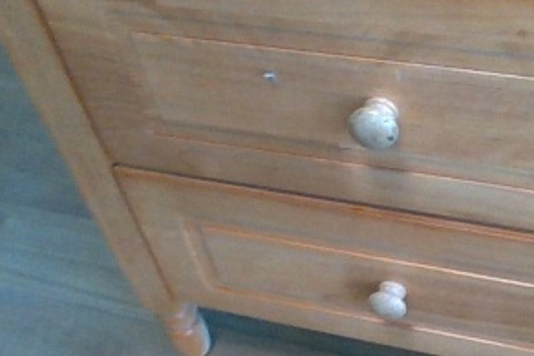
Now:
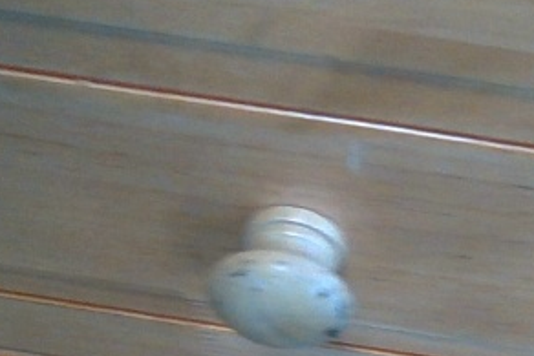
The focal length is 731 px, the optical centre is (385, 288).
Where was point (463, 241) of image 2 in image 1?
[439, 109]
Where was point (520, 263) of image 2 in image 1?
[460, 118]
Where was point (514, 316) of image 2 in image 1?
[465, 146]
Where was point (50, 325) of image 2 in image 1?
[282, 168]
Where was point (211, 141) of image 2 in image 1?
[352, 72]
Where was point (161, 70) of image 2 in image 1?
[338, 47]
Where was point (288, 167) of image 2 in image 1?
[377, 80]
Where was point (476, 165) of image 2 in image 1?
[436, 76]
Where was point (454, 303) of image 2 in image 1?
[441, 140]
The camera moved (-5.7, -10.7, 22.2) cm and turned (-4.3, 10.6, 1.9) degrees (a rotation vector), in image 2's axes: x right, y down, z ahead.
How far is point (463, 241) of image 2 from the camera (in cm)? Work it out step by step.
In image 1: (439, 109)
Lens distortion: small
Without the rotation = (439, 109) rotated by (4.3, -10.6, -1.9) degrees = (296, 49)
Parallax in y = 49 - 241 = -192 px
Pixels from centre = 49 - 288 = -239 px
Depth = (focal length × move down - pixels from centre × move ahead) / parallax = (731 × (-10.7) - (-239) × 22.2) / (-192) = (-7821.7 - (-5305.8)) / (-192) = -2515.9 / (-192) = 13.1 cm
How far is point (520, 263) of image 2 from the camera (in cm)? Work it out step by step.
In image 1: (460, 118)
Lens distortion: small
Without the rotation = (460, 118) rotated by (4.3, -10.6, -1.9) degrees = (318, 59)
Parallax in y = 59 - 263 = -204 px
Pixels from centre = 59 - 288 = -229 px
Depth = (focal length × move down - pixels from centre × move ahead) / parallax = (731 × (-10.7) - (-229) × 22.2) / (-204) = (-7821.7 - (-5083.8)) / (-204) = -2737.9 / (-204) = 13.4 cm
